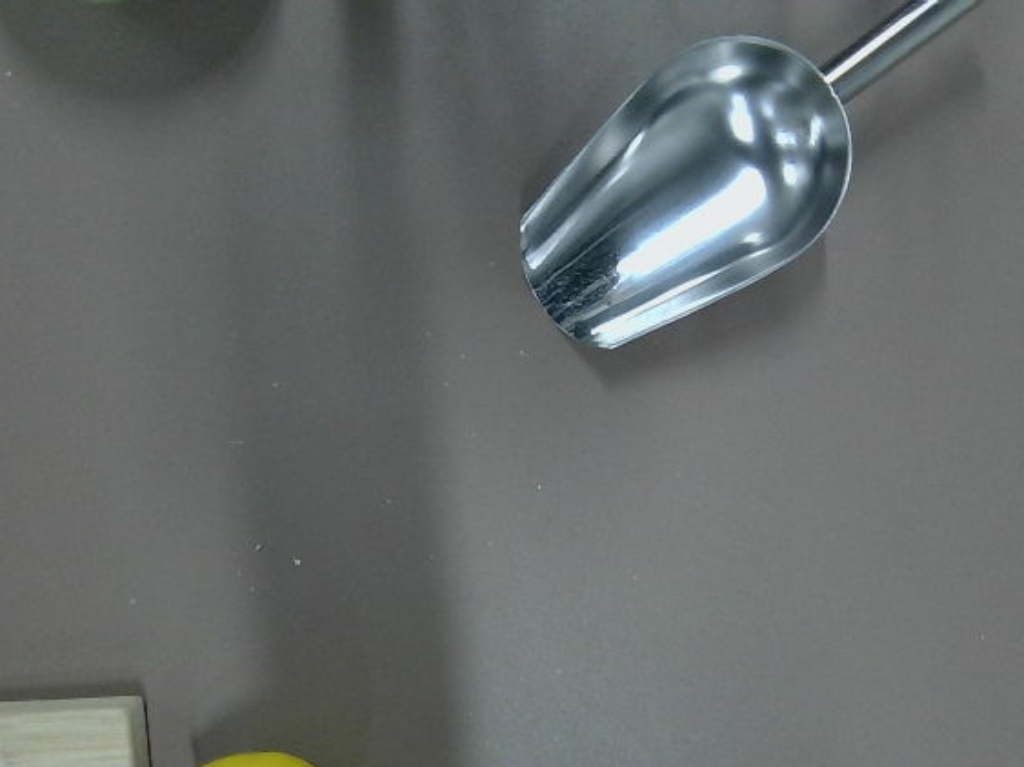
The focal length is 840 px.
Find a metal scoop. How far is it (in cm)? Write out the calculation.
Location: (692, 191)
Edges: (682, 55), (822, 234)
Size in the image = √((822 − 682)² + (234 − 55)²) = 227 px
Actual size ≈ 9.6 cm
Distance from the camera = focal length × actual size / size in the image = 840 × 9.6 / 227 = 35.5 cm
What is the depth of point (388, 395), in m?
0.39
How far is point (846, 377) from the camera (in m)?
0.39
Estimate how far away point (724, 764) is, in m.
0.40
